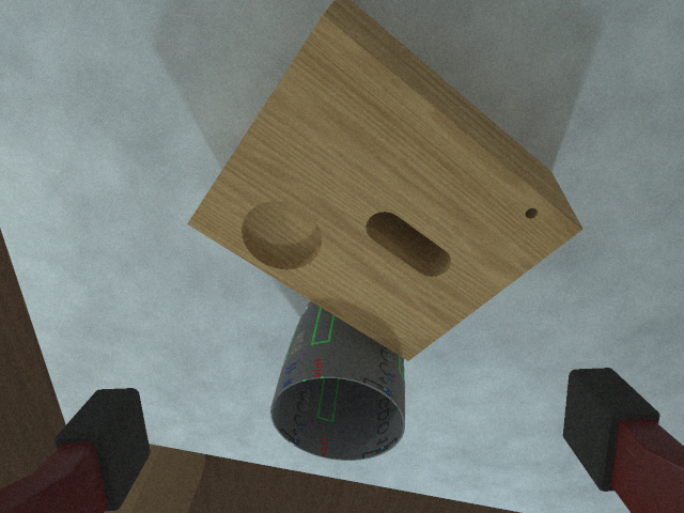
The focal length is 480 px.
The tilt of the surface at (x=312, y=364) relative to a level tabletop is 90 deg.
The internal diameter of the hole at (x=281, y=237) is 0.048 m.
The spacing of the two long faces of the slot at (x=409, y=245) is 0.021 m.
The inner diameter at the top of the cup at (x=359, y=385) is 0.089 m.
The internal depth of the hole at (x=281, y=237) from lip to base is 0.010 m.
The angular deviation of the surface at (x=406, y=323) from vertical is 90 deg.
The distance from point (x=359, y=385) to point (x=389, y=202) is 0.199 m.
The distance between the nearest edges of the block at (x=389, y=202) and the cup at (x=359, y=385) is 0.005 m.
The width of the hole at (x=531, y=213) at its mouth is 0.006 m.
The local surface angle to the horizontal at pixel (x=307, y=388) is 87 deg.
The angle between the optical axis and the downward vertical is 36 deg.
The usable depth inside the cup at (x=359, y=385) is 0.099 m.
